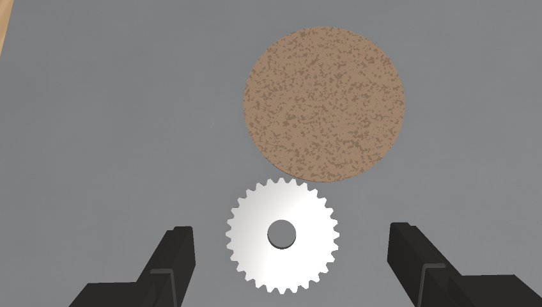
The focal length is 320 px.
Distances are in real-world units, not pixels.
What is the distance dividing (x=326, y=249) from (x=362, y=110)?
76 mm

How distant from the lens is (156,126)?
0.608 feet

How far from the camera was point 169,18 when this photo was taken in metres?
0.19

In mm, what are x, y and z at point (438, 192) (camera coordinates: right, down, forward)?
(89, 21, 170)

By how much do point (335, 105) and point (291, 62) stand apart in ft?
0.11

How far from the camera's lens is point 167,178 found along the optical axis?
181mm

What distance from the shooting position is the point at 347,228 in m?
0.17

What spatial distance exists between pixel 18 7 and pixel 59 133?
0.09 m

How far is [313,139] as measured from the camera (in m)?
0.17

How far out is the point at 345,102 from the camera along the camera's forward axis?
0.18m

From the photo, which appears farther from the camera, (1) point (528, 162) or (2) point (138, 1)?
(2) point (138, 1)

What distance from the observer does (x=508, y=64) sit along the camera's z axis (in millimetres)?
177

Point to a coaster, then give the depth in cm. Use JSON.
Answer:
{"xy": [323, 104], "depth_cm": 17.7}

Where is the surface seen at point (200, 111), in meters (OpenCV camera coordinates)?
(-0.041, -0.024, 0.185)

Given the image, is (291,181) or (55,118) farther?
(55,118)

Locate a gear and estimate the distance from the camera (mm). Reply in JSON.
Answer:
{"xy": [272, 257], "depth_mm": 164}

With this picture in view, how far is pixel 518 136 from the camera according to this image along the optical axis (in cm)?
17.1

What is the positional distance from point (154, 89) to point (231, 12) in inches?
2.55
